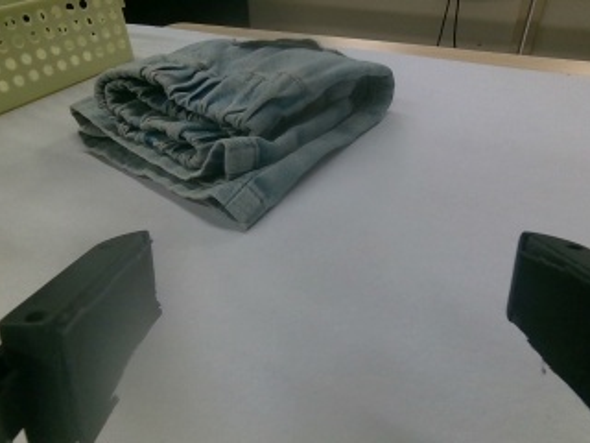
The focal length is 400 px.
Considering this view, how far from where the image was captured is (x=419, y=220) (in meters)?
0.21

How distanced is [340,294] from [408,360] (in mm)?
41

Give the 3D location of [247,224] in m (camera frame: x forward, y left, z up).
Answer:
(0.218, 0.025, -0.001)

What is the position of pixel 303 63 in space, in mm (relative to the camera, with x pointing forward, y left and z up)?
(255, -5, 100)

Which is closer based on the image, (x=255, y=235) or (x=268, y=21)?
(x=255, y=235)

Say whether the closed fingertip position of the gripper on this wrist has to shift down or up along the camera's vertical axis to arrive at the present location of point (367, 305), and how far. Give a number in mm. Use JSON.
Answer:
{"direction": "down", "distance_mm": 30}

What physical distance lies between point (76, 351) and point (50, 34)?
1.399ft

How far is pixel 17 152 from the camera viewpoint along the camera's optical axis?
0.30 metres

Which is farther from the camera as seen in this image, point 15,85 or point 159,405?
point 15,85

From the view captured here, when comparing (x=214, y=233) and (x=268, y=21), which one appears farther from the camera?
(x=268, y=21)

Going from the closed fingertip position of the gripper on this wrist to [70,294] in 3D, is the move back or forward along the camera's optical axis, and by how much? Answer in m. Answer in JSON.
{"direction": "back", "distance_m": 0.047}

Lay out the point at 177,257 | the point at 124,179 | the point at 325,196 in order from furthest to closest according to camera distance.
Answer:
the point at 124,179
the point at 325,196
the point at 177,257

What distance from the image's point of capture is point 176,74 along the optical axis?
9.97 inches

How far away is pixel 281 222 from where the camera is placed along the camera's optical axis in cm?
22.0

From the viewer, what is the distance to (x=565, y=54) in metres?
1.22

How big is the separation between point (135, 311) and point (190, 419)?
7.8 cm

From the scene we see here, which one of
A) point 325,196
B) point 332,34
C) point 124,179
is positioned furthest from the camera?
point 332,34

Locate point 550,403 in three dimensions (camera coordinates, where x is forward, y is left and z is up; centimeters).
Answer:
(13.5, -8.7, -6.2)

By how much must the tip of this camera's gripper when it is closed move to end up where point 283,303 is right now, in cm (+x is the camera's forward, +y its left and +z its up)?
(6.5, 1.4, -3.0)

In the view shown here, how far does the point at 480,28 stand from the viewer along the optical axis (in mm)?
1259

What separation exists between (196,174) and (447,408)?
0.17 metres

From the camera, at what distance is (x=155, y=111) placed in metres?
0.26

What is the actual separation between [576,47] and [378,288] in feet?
4.60

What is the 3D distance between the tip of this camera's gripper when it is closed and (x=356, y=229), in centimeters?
10.0

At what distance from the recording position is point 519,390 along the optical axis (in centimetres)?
14.0

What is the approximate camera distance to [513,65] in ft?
1.34

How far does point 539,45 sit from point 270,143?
53.68 inches
